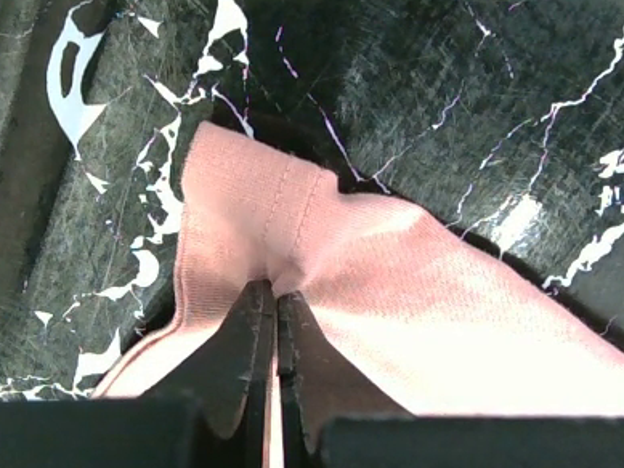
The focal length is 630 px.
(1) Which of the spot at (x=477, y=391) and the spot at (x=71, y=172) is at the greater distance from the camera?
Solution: spot at (x=477, y=391)
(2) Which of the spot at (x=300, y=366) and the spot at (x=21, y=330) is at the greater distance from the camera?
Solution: spot at (x=21, y=330)
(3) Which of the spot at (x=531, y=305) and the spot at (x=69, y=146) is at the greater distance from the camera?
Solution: spot at (x=531, y=305)
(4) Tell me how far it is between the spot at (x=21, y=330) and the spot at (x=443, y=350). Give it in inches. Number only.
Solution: 4.1
